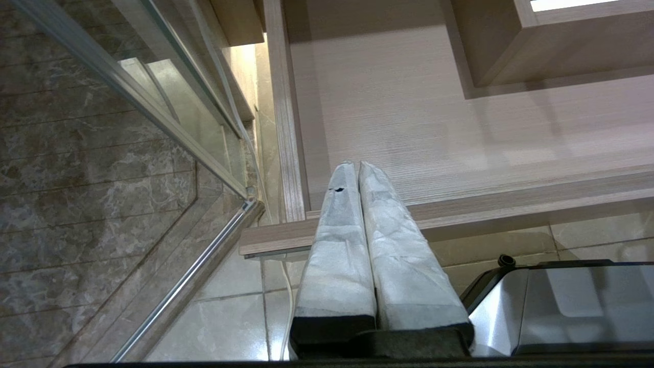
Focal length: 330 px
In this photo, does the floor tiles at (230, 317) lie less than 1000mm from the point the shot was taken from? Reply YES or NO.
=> YES
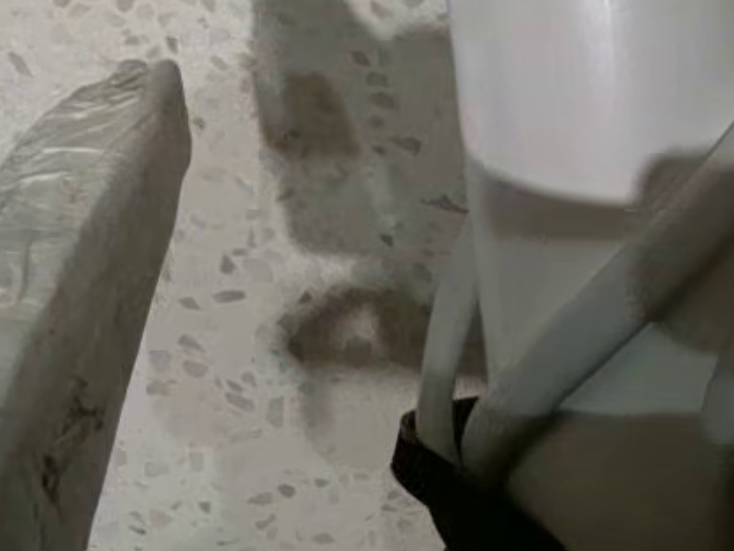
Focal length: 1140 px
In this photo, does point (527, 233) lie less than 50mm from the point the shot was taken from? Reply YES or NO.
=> NO
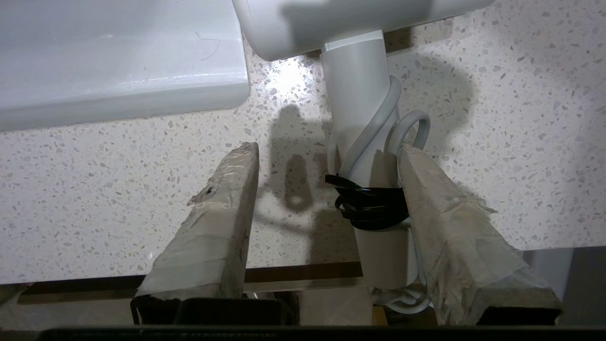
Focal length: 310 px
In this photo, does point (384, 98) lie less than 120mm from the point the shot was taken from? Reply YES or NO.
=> NO
